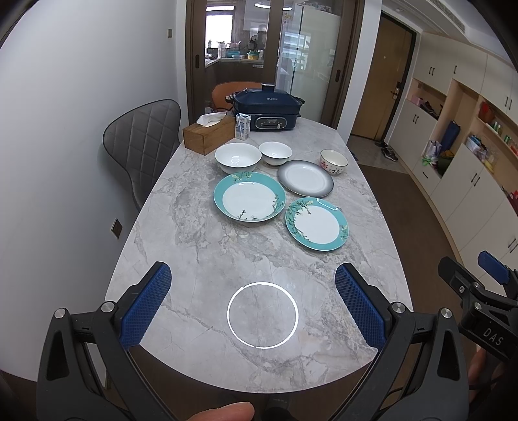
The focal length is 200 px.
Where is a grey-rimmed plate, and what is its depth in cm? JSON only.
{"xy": [305, 178], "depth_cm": 78.0}
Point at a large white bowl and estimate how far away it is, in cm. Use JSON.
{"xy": [238, 158], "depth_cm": 79.1}
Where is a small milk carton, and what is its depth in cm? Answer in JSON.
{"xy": [243, 126], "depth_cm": 88.5}
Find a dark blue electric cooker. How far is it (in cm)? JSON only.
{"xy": [267, 110], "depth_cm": 89.1}
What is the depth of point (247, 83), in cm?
126.5
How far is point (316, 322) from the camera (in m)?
0.411
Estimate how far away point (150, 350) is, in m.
0.326
